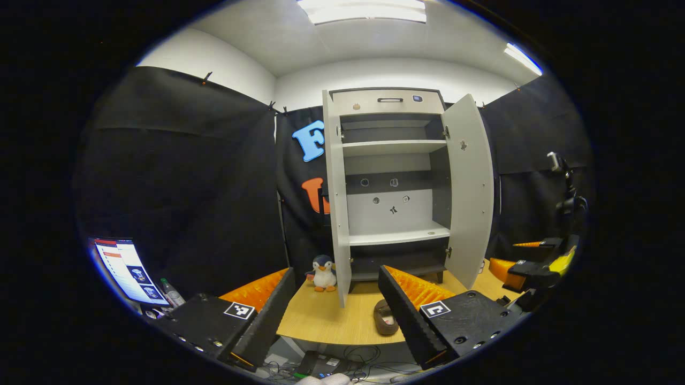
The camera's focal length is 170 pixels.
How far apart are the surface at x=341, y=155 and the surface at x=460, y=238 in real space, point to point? 24.1 inches
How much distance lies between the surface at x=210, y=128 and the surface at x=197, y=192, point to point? 15.9 inches
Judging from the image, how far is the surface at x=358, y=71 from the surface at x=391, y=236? 81.6 inches
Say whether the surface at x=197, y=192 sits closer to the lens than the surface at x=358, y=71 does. yes
